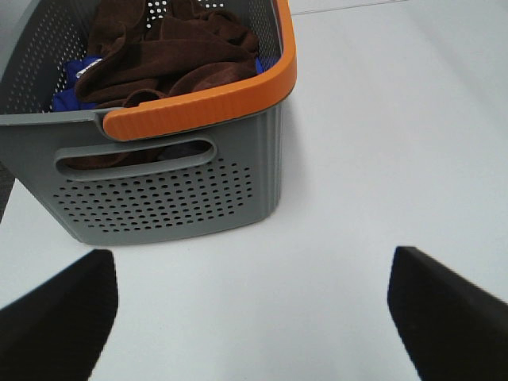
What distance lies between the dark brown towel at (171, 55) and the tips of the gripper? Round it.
About 36 cm.
